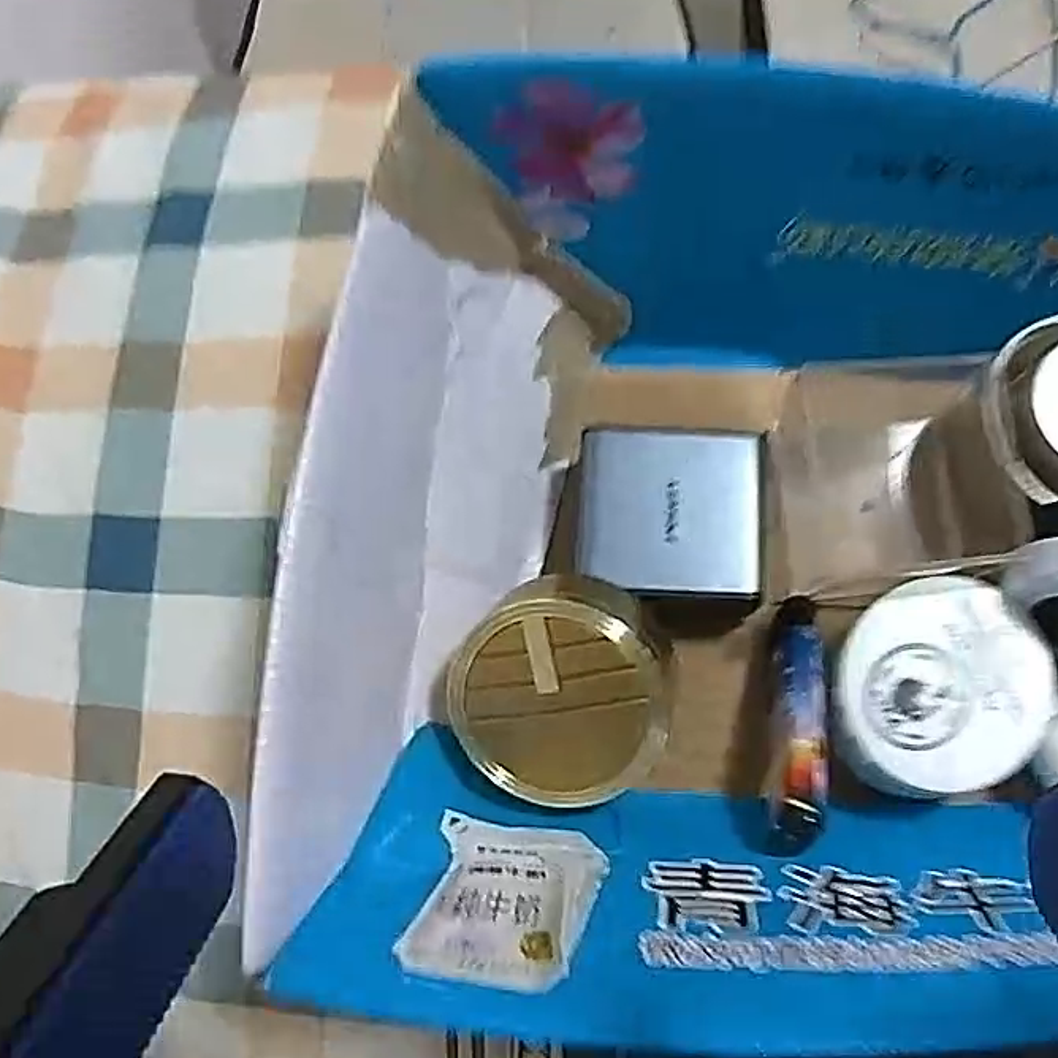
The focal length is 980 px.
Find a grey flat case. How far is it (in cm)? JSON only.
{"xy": [669, 506], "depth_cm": 29.7}
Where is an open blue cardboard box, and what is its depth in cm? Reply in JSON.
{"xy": [938, 244], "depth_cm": 29.8}
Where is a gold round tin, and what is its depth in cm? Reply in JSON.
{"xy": [561, 699], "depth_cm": 27.0}
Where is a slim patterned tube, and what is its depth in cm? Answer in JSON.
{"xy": [803, 719], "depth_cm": 27.2}
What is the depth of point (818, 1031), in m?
0.186
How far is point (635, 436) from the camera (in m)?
0.304
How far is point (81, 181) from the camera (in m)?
0.384
